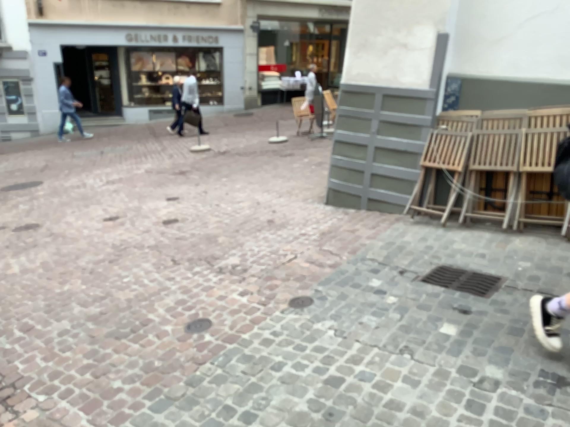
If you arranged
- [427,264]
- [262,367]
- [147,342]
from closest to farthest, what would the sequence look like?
[262,367] < [147,342] < [427,264]

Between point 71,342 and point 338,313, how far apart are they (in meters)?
1.71

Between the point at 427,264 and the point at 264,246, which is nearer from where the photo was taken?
the point at 427,264

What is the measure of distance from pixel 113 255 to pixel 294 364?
2601mm

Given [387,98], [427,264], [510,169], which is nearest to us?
[427,264]

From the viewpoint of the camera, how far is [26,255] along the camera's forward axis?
4738 mm

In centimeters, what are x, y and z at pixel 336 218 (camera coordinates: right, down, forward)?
(59, 4, 493)

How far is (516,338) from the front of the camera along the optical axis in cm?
255

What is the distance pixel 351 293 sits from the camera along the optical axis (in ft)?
10.7

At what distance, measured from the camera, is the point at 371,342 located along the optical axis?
2646 mm

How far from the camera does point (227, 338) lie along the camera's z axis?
9.36 feet

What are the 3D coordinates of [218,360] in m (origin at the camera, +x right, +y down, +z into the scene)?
(-0.35, 0.82, 2.63)

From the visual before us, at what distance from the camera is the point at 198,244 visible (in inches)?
179

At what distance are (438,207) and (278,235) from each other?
1.56 meters

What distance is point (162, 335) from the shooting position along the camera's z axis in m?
2.95

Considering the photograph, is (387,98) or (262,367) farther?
(387,98)

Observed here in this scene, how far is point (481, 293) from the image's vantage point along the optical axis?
3088mm

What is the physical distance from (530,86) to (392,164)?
1412 millimetres

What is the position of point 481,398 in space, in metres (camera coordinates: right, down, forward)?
(0.91, 0.84, 2.13)

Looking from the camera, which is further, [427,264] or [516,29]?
[516,29]

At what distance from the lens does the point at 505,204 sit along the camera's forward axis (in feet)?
14.0

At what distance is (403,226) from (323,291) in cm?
149

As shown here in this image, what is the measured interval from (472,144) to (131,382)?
136 inches
